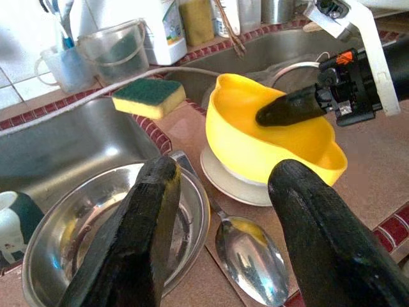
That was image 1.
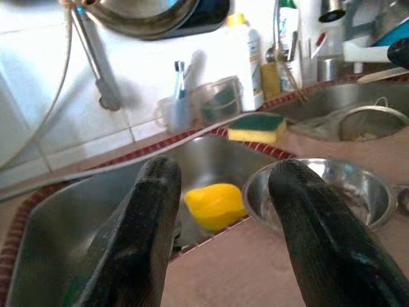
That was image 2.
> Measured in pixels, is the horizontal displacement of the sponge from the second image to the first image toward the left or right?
left
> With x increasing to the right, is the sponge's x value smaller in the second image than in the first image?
no
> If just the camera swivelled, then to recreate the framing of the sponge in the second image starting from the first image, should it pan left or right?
left
